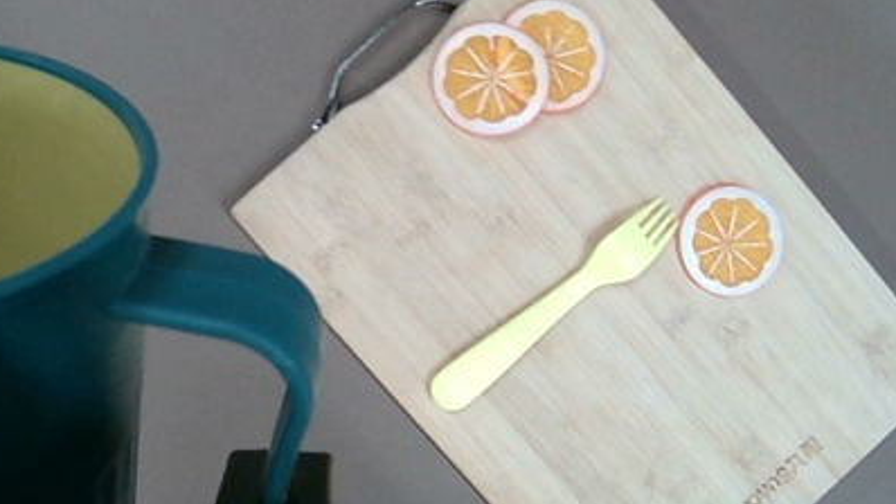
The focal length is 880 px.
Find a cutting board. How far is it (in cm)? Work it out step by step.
Location: (678, 421)
Opposite edges: (432, 438), (768, 143)
Apparent size = √((768 − 432)² + (438 − 143)²) = 447 px
Actual size ≈ 23.7 cm
Distance = focal length × actual size ÷ apparent size = 880 × 23.7 ÷ 447 = 46.7 cm
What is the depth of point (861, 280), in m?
0.469
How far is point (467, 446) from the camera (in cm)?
45.4
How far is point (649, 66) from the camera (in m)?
0.455
